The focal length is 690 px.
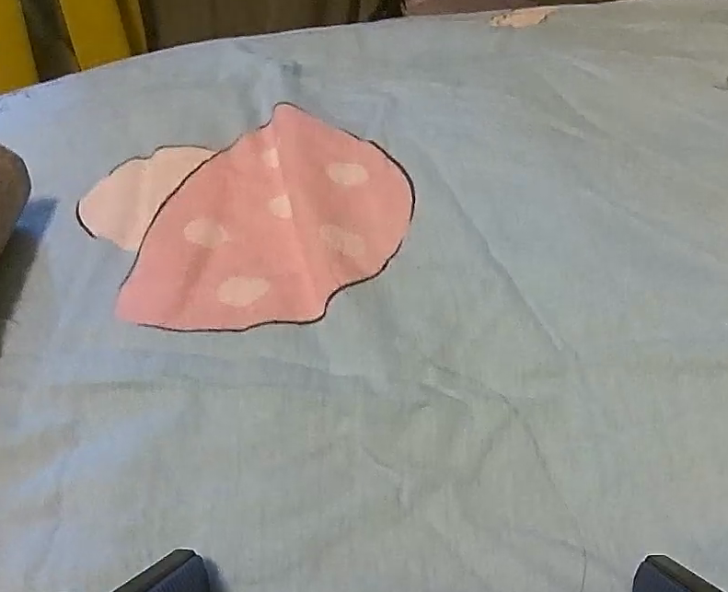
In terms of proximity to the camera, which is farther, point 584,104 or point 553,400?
point 584,104

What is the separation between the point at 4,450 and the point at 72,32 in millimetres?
987

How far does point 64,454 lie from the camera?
0.569 feet

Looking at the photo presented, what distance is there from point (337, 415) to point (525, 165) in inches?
5.77

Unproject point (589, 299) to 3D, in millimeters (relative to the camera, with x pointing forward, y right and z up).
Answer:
(209, 70, 0)

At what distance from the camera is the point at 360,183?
26.4cm

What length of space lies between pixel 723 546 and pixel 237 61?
0.367 m

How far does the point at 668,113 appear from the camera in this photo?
313 mm

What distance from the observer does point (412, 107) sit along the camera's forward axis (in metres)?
0.321

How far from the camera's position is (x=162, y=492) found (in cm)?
16.3

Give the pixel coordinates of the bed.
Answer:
[593,330]

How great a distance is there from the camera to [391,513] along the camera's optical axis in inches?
6.11

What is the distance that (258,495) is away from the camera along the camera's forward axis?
0.528ft

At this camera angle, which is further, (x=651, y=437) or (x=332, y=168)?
(x=332, y=168)

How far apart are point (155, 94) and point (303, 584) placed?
0.306 m

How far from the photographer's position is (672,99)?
0.326 m

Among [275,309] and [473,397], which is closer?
[473,397]

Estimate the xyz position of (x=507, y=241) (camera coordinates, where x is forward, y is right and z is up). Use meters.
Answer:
(0.233, 0.049, 0.019)
